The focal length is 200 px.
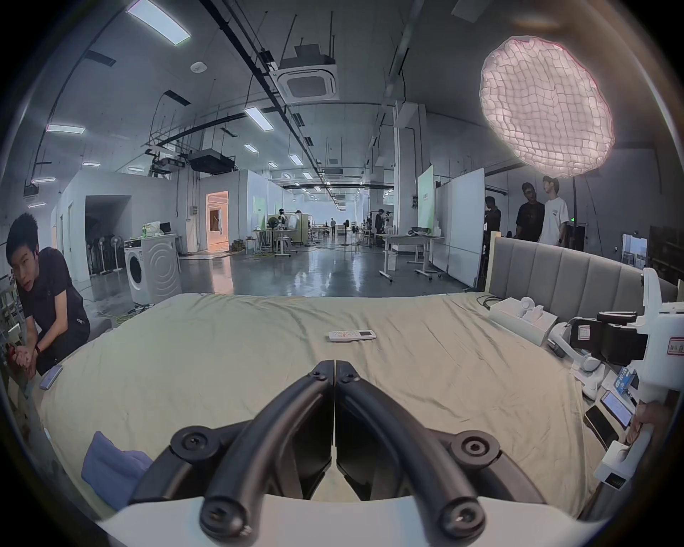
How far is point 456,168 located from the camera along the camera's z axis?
5.405 metres

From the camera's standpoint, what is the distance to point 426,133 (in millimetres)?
5061

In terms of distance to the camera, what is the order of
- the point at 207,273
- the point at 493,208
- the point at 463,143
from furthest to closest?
the point at 463,143
the point at 207,273
the point at 493,208

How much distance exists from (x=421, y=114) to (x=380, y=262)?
512.4 cm

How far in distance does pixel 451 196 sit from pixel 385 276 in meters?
1.957

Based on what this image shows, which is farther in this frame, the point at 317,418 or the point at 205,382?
the point at 205,382

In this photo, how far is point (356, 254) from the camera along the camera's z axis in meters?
5.597

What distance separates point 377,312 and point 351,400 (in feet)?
2.644

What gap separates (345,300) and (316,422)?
944 mm

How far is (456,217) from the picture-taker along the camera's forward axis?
122.15 inches

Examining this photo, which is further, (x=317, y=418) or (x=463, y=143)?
(x=463, y=143)

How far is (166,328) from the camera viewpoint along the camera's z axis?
600 millimetres

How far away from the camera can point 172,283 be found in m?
2.037

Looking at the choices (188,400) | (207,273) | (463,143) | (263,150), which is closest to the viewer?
(188,400)

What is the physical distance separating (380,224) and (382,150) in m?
2.812

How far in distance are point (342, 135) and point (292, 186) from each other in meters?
2.633

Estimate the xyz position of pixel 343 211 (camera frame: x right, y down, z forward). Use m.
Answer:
(0.035, -2.259, 6.979)

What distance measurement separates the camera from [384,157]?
650.3cm

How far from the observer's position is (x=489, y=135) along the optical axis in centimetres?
468.6

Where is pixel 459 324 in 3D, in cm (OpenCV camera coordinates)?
(47.0, 20.0, 71.2)

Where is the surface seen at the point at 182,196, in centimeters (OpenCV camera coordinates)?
(-563.4, -274.5, 534.8)

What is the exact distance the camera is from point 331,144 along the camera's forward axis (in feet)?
21.541

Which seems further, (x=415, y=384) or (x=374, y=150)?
(x=374, y=150)
